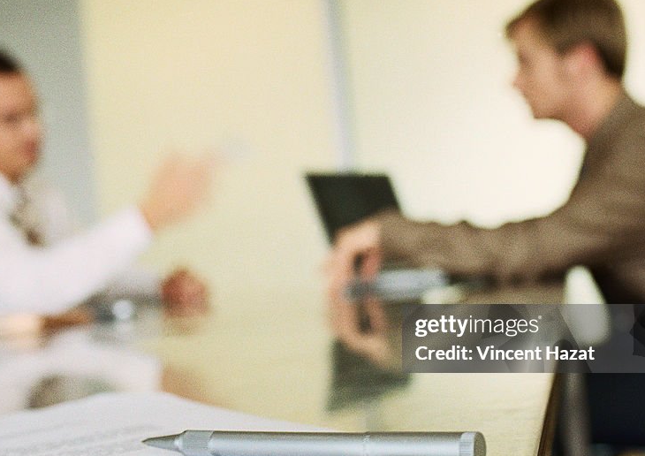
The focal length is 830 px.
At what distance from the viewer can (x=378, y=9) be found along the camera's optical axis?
10.4ft

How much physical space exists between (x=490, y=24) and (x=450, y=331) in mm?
2511

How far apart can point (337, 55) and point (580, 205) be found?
205cm

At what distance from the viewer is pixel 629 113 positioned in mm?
1308

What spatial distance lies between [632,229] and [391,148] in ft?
6.35

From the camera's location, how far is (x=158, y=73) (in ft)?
10.9

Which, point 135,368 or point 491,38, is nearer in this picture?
point 135,368

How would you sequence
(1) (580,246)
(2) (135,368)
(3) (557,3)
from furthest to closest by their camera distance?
(3) (557,3)
(1) (580,246)
(2) (135,368)

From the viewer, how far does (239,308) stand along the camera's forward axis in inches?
62.4

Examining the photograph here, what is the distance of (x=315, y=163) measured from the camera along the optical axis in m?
3.21

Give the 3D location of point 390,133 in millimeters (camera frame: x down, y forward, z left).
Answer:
(-358, 3172, -257)

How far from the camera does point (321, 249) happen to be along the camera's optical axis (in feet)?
10.6

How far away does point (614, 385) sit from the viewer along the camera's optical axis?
4.40 ft

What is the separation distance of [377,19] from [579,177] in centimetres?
193

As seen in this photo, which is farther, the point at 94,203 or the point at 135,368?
the point at 94,203

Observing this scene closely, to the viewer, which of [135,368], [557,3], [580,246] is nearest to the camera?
[135,368]

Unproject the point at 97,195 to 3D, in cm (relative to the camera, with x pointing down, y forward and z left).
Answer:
(-13, 334, 90)

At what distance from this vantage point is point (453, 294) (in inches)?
55.1

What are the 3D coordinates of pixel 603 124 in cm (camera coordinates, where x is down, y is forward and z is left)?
(-16, 132, -44)

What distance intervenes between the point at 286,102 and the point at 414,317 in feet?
7.60

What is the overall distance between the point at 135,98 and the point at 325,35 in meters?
0.80

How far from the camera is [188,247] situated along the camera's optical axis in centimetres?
331

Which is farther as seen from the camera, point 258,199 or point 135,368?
point 258,199
